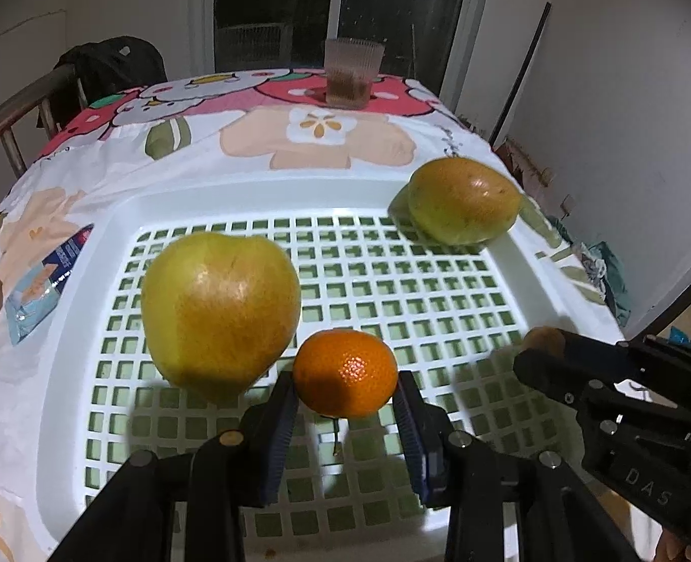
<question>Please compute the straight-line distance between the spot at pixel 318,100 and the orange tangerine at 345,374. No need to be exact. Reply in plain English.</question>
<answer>Measured point to point, the spot at pixel 318,100 and the orange tangerine at 345,374 are 469 mm apart.</answer>
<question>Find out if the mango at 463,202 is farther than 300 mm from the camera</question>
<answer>nope</answer>
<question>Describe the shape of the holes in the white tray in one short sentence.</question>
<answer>The holes are roughly square and arranged in a grid.</answer>
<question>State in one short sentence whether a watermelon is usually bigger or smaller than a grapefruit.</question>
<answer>A watermelon is usually bigger than a grapefruit.</answer>
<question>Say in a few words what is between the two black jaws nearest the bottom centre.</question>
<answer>a small orange citrus fruit</answer>
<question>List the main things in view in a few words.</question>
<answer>orange citrus fruit, yellow-green fruits, tray, cup, tablecloth, gripper</answer>
